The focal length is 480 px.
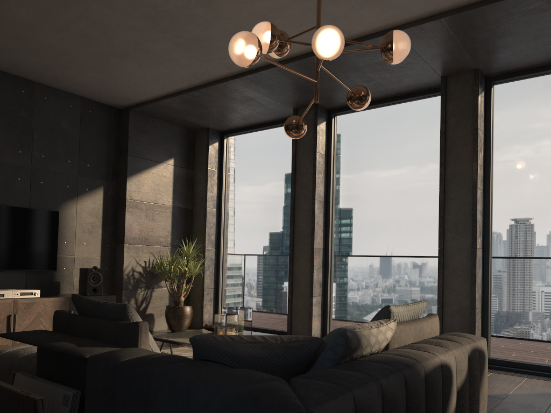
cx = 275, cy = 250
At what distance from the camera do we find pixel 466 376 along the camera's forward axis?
2411 millimetres

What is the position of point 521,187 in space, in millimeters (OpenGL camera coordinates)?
(2461, 622, -4761)

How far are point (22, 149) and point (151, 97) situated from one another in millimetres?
1634

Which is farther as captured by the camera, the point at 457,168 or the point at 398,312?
the point at 457,168

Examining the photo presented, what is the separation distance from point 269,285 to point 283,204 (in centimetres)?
115

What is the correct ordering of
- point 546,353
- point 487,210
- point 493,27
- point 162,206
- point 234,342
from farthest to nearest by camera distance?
point 162,206, point 487,210, point 546,353, point 493,27, point 234,342

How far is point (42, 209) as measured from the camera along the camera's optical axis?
565 centimetres

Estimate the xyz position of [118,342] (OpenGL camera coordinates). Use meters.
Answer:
(-0.73, -0.43, -2.22)

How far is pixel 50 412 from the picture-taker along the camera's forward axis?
2.25 meters

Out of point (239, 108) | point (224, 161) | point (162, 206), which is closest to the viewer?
point (239, 108)

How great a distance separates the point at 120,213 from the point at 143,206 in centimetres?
33

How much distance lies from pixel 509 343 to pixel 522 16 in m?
2.99

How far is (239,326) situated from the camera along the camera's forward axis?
4.18 m

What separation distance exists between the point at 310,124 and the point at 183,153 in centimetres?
214

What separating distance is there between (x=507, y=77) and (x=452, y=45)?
944 millimetres

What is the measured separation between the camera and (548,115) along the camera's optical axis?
464 cm

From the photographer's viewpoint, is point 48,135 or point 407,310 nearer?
point 407,310

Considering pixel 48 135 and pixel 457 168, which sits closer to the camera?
pixel 457 168

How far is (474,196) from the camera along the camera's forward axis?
4740 millimetres

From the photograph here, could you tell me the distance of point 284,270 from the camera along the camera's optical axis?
21.4 ft

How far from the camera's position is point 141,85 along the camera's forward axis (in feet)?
18.4

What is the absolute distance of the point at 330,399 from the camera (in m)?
1.43

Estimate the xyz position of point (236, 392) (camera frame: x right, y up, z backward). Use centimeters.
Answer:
(-12, -44, -148)
